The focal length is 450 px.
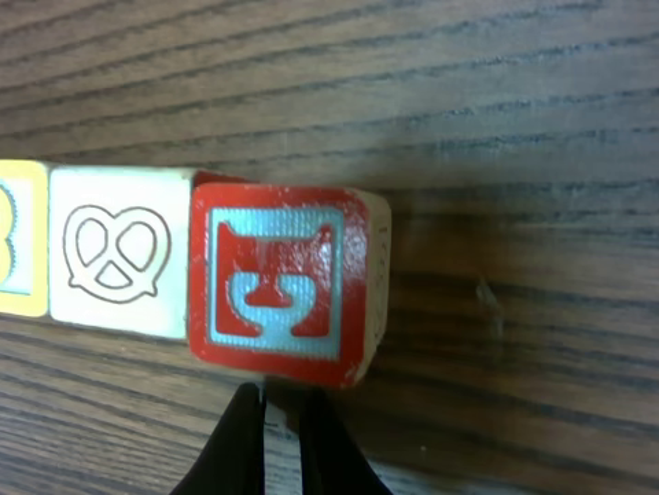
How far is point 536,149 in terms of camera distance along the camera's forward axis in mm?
87

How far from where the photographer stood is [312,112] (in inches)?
3.82

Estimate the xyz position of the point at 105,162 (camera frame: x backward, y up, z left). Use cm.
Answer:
(-11.0, 2.2, 5.8)

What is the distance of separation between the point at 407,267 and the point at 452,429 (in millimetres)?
35

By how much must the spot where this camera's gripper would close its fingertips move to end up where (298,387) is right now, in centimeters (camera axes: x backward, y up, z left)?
(-0.6, 0.3, 0.0)

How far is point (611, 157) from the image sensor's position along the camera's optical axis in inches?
3.33

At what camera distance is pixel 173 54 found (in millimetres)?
104

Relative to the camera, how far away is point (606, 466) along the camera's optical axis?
88 mm

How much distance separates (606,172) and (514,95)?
0.02 metres

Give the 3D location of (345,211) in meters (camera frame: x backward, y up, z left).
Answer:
(-0.066, 0.005, -0.002)

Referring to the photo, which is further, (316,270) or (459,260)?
(459,260)

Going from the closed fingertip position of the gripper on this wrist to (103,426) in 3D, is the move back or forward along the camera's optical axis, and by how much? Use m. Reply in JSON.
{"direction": "forward", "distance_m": 0.021}

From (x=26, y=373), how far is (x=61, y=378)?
0.50 inches

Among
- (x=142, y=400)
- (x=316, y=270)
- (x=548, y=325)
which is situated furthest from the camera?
(x=142, y=400)

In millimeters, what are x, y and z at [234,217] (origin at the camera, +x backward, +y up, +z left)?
(-70, 5, 15)

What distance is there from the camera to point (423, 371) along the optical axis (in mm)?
95

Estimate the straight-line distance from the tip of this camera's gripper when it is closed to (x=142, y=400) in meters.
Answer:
0.04

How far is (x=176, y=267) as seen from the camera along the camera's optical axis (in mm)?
74

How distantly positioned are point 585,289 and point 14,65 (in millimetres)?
150

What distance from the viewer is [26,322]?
12.0 centimetres

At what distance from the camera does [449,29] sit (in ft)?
0.29

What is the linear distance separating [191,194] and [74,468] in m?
0.10

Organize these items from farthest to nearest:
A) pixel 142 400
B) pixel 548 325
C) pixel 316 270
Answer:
pixel 142 400, pixel 548 325, pixel 316 270

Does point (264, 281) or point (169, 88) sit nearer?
point (264, 281)

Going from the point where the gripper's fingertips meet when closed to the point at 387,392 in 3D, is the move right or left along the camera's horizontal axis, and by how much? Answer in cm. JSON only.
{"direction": "right", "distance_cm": 2.0}

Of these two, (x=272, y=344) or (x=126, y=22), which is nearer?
(x=272, y=344)
